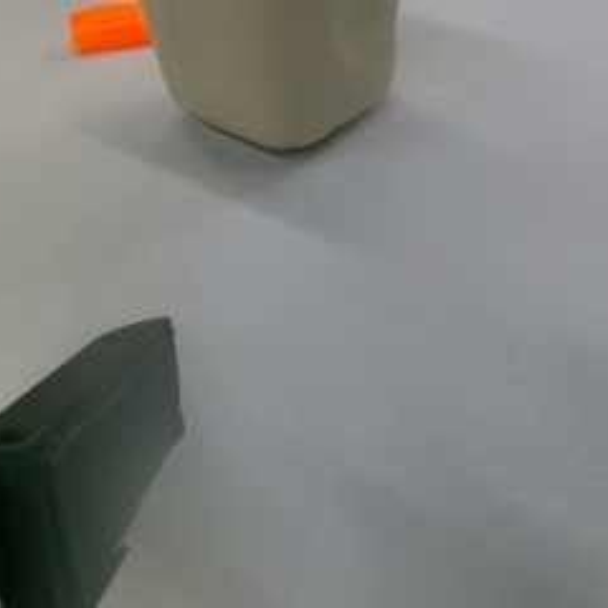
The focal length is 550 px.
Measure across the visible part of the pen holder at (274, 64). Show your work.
Actual size: about 9.4 cm
Edge pixels: (163, 74), (391, 74)
Size in pixels = 391 - 163 = 228 px
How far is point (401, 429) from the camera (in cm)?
14.5
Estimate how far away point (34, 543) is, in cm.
5.9
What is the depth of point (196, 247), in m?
0.190
